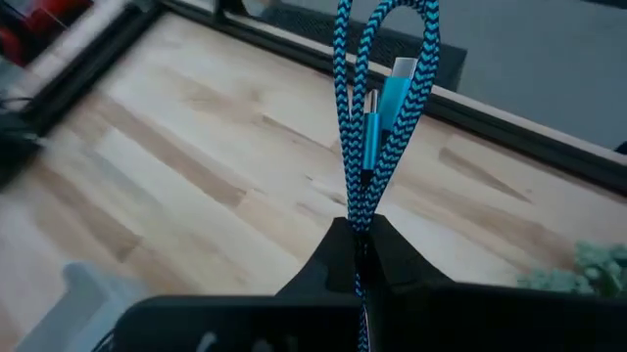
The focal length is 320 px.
(1) Tell me the depth offset from the surface at x=572, y=201 to the surface at x=221, y=148.
A) 19.6 inches B) 4.6 inches C) 9.5 inches D) 2.2 inches
Solution: B) 4.6 inches
(2) Estimate the distance from the camera to the surface at x=340, y=187.
A) 8.3 inches B) 14.4 inches C) 4.8 inches
Solution: B) 14.4 inches
(3) Range to the surface at x=407, y=221?
A) 29.0 inches B) 13.2 inches
Solution: B) 13.2 inches
